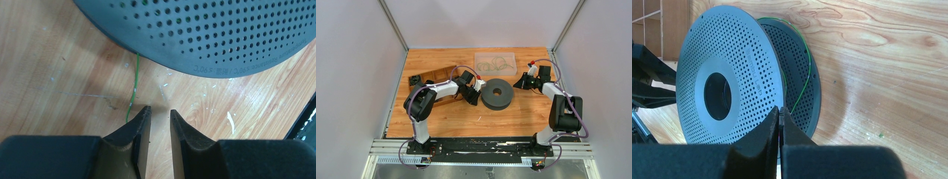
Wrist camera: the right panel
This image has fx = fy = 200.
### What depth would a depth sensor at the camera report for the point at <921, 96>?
Roughly 16.2 centimeters

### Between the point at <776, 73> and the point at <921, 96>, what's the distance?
Roughly 12.2 centimeters

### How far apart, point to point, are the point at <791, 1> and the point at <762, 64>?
Roughly 10.5 centimeters

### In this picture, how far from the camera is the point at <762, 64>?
Roughly 17.5 centimeters

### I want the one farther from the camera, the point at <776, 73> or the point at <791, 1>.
The point at <791, 1>

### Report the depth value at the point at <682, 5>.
Roughly 36.8 centimeters

